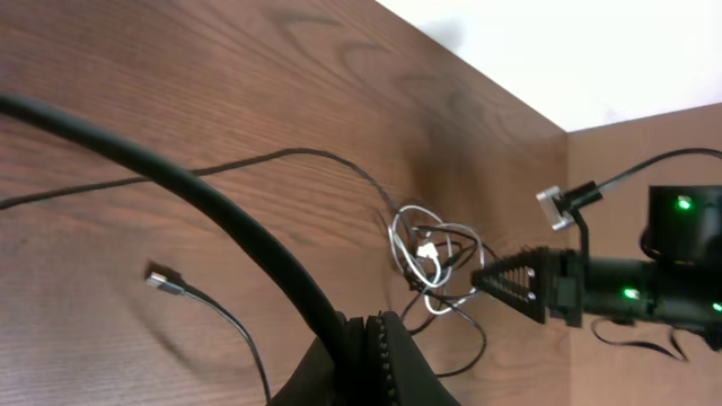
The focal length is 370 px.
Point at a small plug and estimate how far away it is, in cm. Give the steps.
Location: (164, 277)
Opposite edges: (146, 272), (186, 286)
Size in pixels = √((186 − 146)² + (286 − 272)²) = 42 px
True size ≈ 3.5 cm
Depth = focal length × true size / size in pixels = 370 × 3.5 / 42 = 30.8 cm
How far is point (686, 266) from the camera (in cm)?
30.8
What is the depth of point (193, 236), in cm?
33.9
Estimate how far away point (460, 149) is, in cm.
64.9
